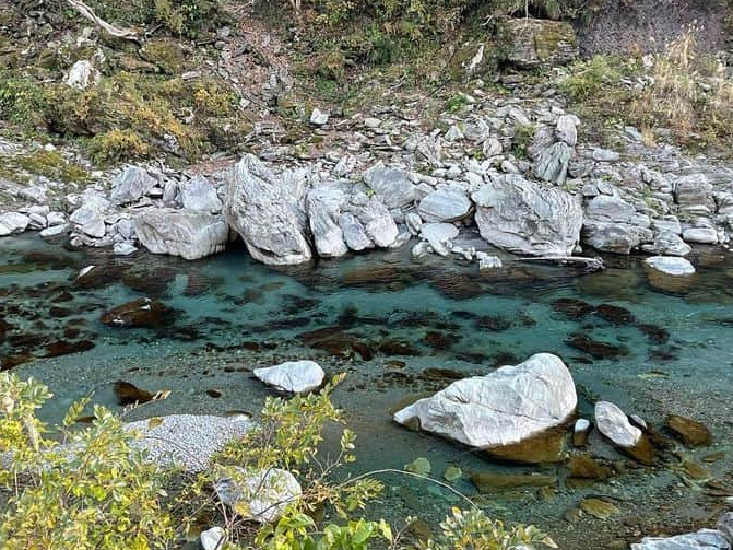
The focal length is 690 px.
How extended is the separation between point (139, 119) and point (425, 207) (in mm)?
7034

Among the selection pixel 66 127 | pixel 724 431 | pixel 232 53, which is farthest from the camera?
pixel 232 53

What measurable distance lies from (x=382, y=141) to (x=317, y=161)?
4.98 feet

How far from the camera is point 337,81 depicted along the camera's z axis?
1768 centimetres

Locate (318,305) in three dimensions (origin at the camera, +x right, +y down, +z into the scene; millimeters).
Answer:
(-665, 416, 9451)

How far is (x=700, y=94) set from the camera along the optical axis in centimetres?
1467

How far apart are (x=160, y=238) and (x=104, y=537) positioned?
9671 mm

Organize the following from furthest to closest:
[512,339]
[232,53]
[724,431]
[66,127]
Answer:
[232,53], [66,127], [512,339], [724,431]

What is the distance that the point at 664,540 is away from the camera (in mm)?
4952

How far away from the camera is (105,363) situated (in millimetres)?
7623

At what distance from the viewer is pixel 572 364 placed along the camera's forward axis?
7.81 metres

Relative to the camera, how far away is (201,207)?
12.4m

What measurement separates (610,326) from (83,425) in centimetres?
620

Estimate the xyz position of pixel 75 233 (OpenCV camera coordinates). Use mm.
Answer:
(-5092, -727, 11884)

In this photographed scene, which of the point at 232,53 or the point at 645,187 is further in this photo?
the point at 232,53

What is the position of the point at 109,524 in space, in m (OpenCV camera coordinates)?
(-0.82, 0.79, 2.18)

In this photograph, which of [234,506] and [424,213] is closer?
[234,506]

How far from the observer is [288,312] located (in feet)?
30.3

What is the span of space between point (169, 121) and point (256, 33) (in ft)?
15.5

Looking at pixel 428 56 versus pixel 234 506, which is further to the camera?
pixel 428 56

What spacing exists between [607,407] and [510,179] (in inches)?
238

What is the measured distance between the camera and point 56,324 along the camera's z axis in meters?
8.61

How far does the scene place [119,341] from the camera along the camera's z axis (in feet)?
26.8
